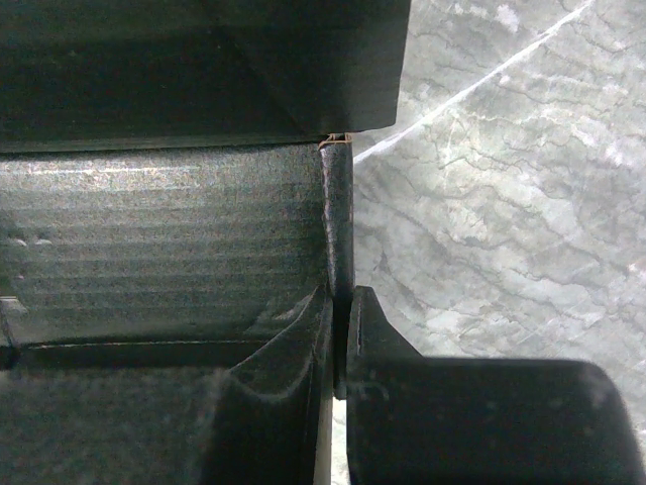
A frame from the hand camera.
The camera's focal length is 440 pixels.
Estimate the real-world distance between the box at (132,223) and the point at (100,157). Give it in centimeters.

About 2.4 cm.

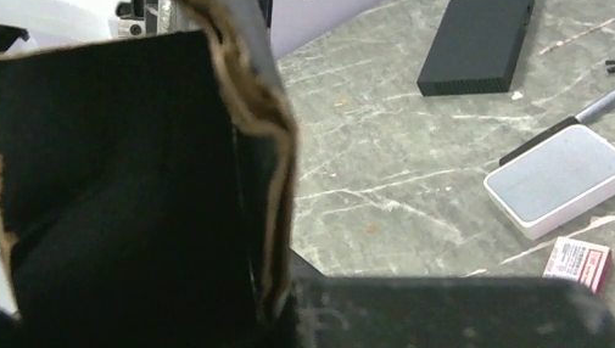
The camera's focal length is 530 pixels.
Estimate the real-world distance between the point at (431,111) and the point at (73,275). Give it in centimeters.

About 62.0 cm.

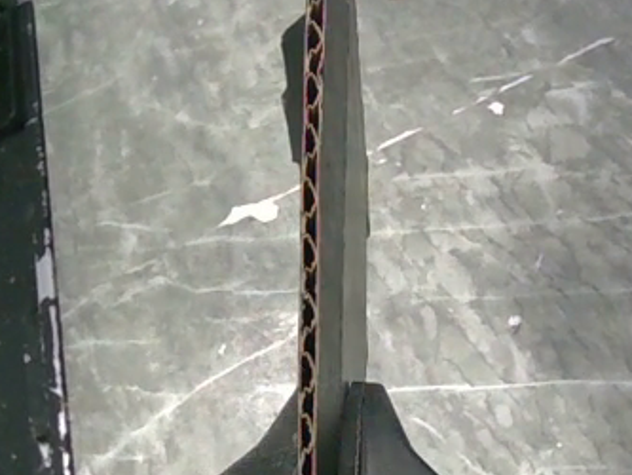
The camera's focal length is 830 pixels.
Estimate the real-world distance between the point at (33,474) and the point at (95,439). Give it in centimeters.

About 3.8 cm.

